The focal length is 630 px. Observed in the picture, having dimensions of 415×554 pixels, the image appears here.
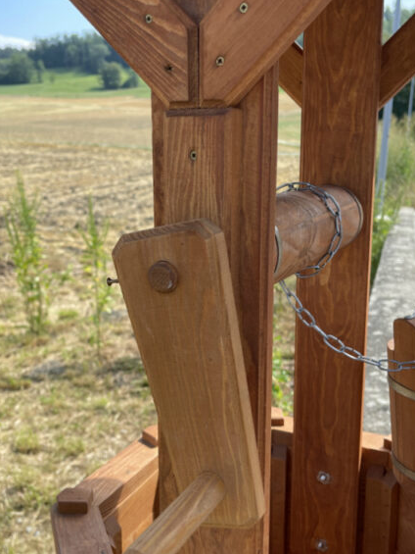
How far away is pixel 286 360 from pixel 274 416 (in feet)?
7.96

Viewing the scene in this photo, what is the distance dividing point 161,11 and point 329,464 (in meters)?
1.36

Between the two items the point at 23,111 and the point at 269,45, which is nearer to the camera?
the point at 269,45

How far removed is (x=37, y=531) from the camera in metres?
2.72

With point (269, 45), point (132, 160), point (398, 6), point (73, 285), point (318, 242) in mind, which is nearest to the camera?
point (269, 45)

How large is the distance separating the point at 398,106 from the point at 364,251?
28.2 m

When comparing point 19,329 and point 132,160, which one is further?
point 132,160

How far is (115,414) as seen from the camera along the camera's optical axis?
3.70 meters

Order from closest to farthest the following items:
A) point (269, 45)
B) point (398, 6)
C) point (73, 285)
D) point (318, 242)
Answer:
point (269, 45) → point (318, 242) → point (73, 285) → point (398, 6)

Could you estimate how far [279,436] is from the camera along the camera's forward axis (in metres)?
1.92

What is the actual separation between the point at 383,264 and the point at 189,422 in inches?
218

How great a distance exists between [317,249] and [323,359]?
21.0 inches

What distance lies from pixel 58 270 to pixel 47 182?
842cm

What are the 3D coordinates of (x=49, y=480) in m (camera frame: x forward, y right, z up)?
(3.07, -0.77, -0.99)

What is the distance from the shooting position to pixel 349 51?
5.12 ft

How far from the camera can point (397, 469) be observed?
1.58 meters

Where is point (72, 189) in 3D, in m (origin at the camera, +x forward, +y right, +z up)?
(13.66, -2.91, 1.88)

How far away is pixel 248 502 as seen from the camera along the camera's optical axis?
89cm

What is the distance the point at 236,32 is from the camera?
2.63 feet

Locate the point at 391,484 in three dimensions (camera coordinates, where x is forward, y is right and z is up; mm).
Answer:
(1723, 500, -562)

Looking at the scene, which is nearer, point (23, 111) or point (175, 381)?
point (175, 381)

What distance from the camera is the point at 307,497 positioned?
184cm

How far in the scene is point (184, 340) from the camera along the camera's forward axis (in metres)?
0.85
